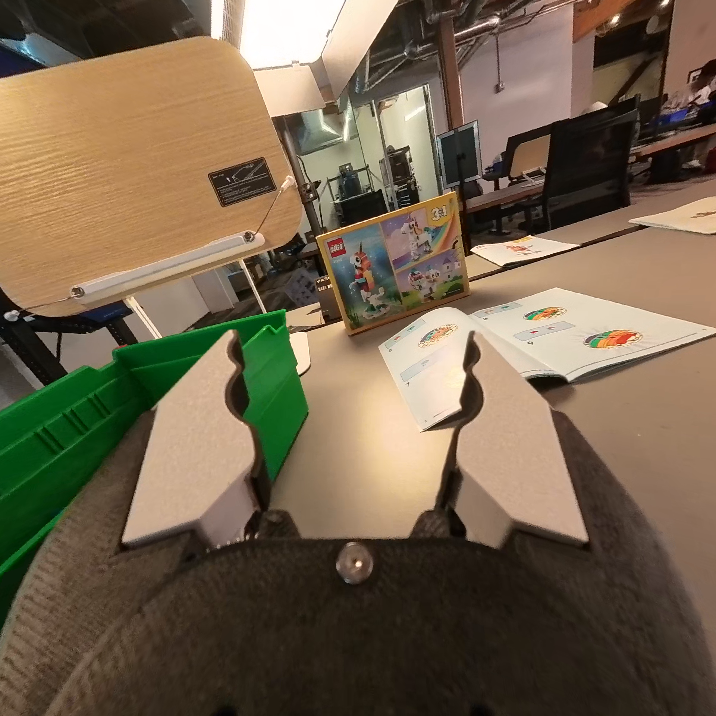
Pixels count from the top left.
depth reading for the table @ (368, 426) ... 25.3 centimetres.
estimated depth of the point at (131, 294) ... 35.0 centimetres.
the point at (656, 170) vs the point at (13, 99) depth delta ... 389.6 centimetres.
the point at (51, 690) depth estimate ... 4.1 centimetres.
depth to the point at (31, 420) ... 24.4 centimetres.
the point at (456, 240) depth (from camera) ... 41.2 centimetres.
